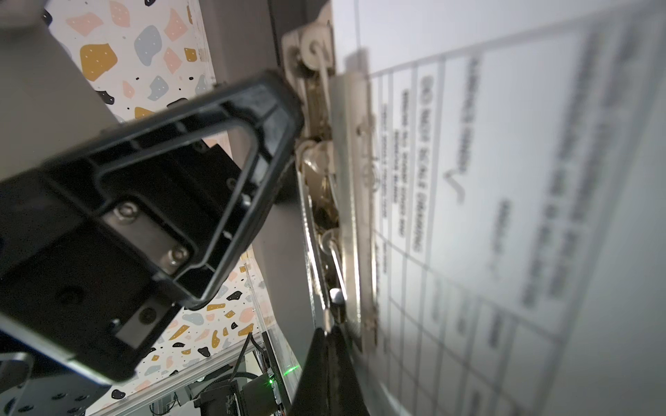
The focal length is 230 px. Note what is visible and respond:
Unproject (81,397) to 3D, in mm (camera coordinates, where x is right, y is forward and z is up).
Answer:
(-160, 151, -117)

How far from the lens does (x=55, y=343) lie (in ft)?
0.217

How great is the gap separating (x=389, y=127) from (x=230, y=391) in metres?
0.517

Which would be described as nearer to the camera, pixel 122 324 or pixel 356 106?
pixel 356 106

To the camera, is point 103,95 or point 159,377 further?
point 159,377

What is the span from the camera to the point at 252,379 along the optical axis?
431 millimetres

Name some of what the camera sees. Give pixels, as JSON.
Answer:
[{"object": "metal clip", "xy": [355, 187]}]

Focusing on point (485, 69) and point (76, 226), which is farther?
point (76, 226)

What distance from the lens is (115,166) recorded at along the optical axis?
0.065 meters

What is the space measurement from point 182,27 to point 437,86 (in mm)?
550

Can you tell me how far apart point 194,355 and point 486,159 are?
90.7 cm

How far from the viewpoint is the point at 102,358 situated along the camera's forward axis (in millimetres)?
75

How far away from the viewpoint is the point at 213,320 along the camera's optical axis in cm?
69.5

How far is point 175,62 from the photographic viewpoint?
0.432 metres

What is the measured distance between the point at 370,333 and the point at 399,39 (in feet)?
0.213

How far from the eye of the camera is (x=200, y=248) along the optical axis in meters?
0.082

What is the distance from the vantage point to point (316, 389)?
2.52 inches

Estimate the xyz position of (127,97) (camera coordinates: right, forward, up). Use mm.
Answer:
(-362, 421, 183)
